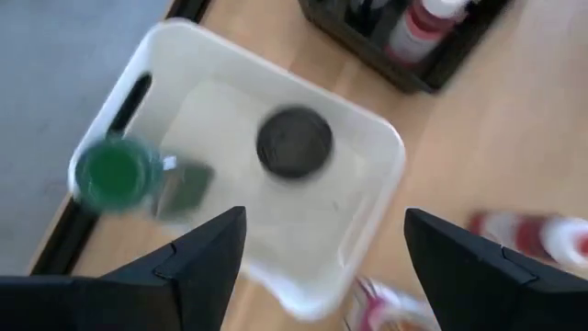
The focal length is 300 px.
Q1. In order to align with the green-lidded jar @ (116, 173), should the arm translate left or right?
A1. left

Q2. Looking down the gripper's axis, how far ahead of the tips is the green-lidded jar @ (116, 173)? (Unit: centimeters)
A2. 5.4

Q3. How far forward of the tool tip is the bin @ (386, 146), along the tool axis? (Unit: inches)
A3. 4.3

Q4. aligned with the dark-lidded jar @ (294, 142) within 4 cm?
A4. yes

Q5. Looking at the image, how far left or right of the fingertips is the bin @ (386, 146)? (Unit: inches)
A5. 2.1 to the right

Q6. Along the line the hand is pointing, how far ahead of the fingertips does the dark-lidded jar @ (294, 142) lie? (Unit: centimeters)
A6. 6.3

